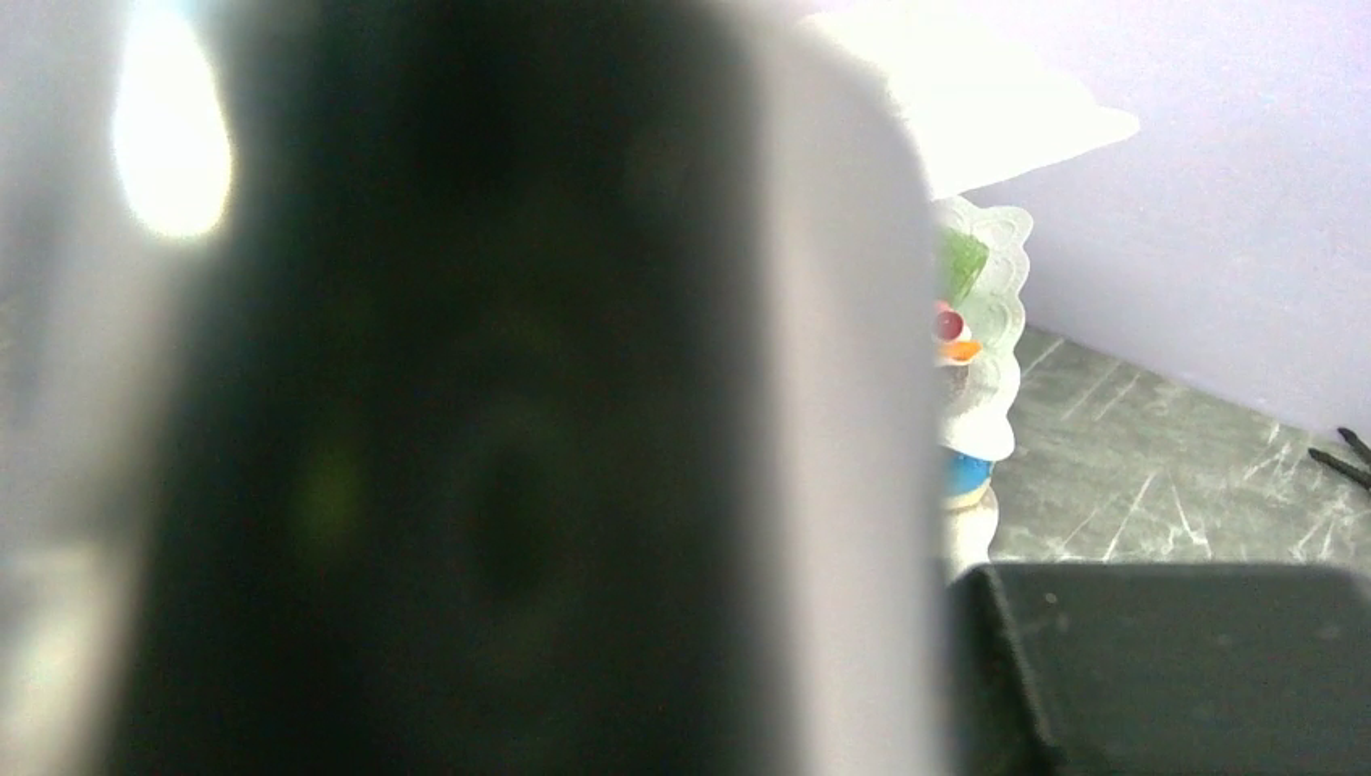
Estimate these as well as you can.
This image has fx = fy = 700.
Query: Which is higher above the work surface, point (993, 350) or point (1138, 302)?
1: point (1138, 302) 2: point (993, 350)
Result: 2: point (993, 350)
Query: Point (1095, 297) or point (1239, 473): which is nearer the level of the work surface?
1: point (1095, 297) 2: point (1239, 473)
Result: 2: point (1239, 473)
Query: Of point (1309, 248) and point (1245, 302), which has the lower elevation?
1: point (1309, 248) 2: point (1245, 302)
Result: 2: point (1245, 302)
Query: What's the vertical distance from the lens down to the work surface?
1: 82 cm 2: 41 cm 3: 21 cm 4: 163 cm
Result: 2: 41 cm
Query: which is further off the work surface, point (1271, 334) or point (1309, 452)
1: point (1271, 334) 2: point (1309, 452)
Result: 1: point (1271, 334)
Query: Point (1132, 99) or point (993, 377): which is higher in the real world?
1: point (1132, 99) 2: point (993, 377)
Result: 1: point (1132, 99)
